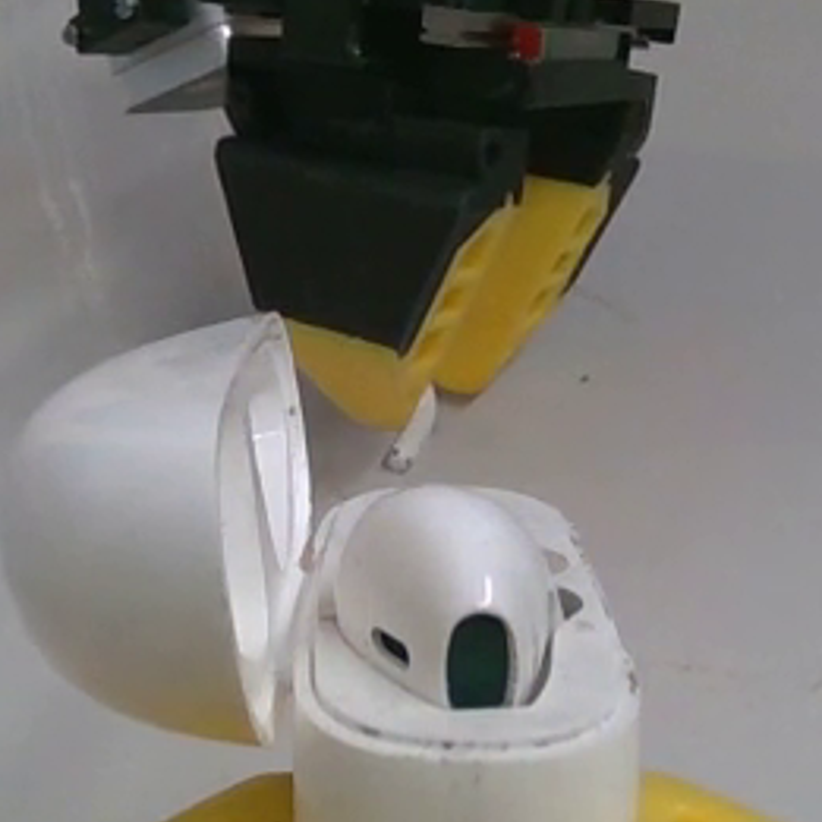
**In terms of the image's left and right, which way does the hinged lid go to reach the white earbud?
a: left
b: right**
b

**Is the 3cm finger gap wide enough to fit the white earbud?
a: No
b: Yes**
b

